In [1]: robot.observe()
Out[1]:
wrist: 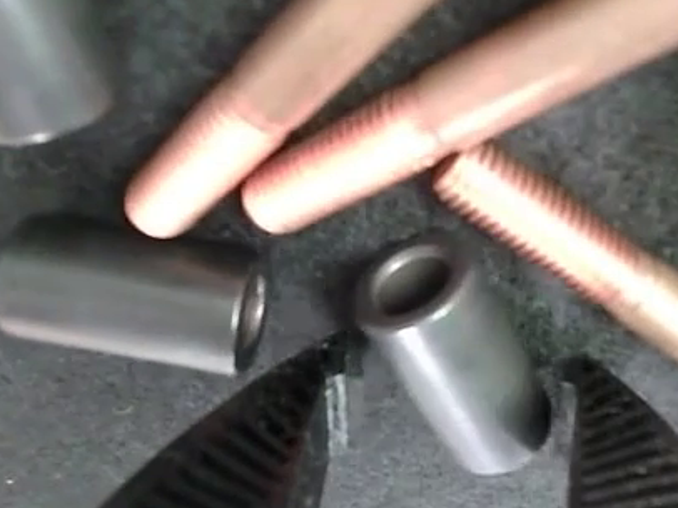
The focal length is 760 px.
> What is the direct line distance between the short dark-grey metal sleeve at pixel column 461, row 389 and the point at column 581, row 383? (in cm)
Approx. 2.0 cm
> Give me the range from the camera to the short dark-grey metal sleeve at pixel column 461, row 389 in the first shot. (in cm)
Approx. 12.3 cm
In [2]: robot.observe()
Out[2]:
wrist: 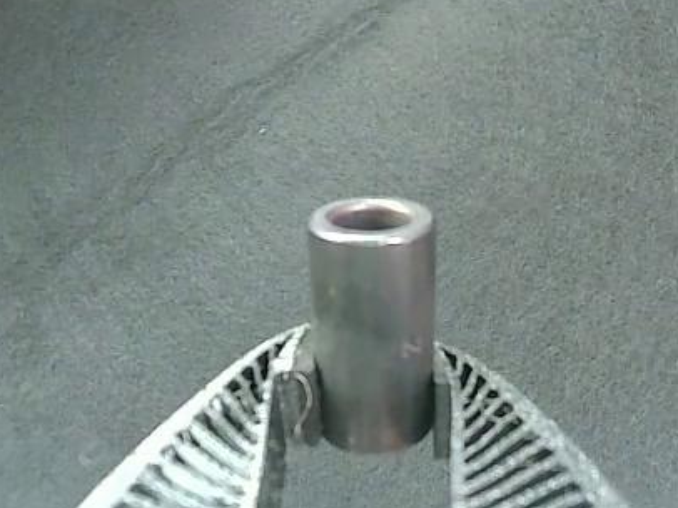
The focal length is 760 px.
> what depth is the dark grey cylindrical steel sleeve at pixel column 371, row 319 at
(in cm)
Approx. 11.5 cm
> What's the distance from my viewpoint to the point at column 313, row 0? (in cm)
Approx. 31.1 cm
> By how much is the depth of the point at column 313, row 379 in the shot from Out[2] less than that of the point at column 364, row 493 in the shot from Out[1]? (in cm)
5.7 cm
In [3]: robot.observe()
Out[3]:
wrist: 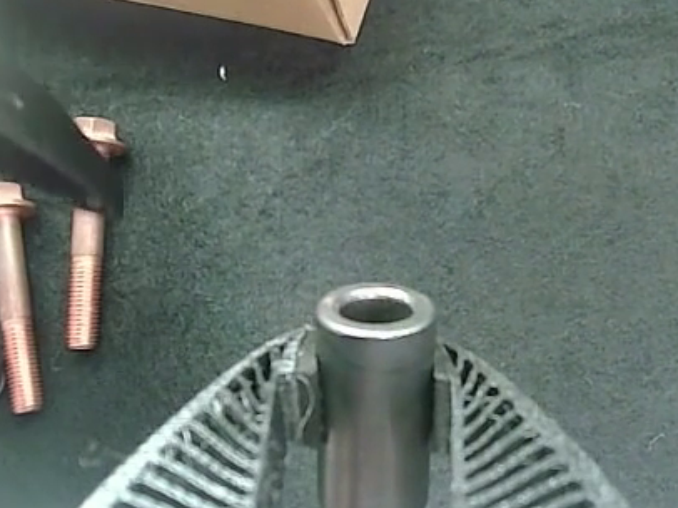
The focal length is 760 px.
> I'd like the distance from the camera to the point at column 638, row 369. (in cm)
Approx. 21.4 cm
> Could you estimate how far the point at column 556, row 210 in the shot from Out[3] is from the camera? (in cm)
Approx. 23.1 cm
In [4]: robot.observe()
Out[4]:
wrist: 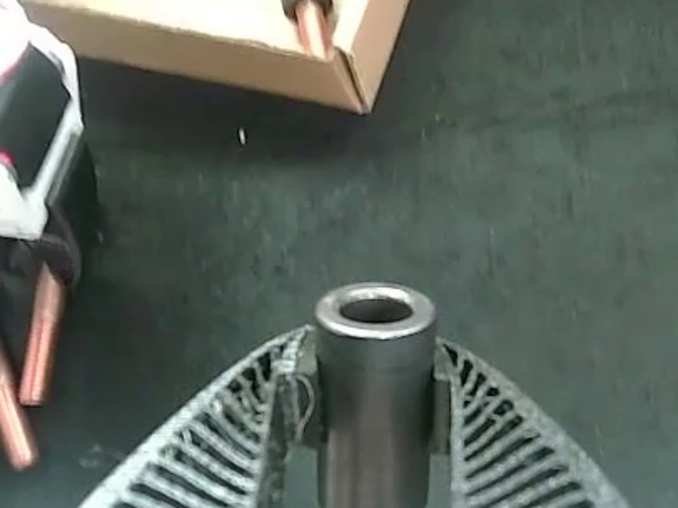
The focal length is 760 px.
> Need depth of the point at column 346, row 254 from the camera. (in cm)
Approx. 25.7 cm
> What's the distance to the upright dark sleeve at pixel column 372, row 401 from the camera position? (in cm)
Approx. 12.1 cm
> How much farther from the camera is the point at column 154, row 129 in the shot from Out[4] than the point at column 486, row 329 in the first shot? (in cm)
17.1 cm
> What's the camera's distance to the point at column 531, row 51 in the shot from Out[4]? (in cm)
Approx. 26.5 cm
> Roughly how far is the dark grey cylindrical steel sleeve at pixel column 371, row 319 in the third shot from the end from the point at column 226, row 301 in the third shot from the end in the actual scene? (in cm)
Approx. 14.1 cm
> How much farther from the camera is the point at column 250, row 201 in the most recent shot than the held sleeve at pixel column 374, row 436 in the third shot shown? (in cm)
14.8 cm
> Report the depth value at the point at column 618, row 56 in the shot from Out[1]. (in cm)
Approx. 8.9 cm
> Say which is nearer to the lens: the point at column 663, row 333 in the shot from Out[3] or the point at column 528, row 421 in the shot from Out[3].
The point at column 528, row 421 in the shot from Out[3]
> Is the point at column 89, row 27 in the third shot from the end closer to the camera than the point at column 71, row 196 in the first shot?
Nope
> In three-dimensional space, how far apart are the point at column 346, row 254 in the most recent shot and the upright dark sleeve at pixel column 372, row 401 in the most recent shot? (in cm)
Approx. 13.8 cm
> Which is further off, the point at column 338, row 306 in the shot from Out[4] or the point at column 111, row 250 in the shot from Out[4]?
The point at column 111, row 250 in the shot from Out[4]
